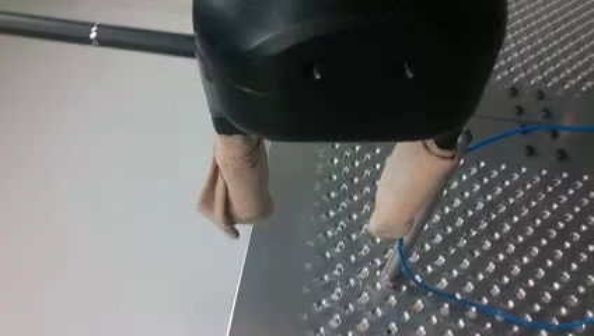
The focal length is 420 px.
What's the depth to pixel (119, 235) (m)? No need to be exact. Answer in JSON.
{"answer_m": 0.34}
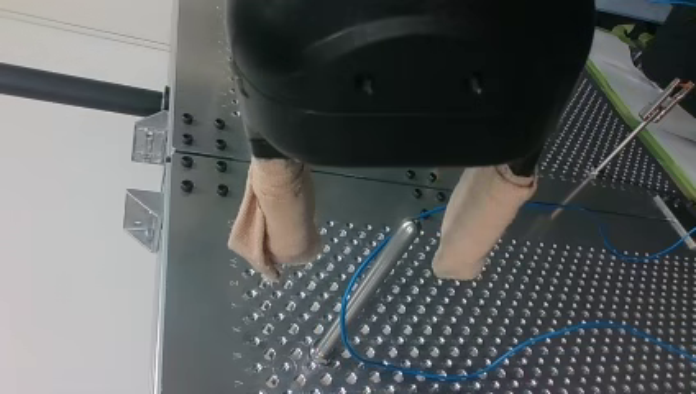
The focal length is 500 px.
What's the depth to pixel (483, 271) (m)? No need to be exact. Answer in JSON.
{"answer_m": 0.51}
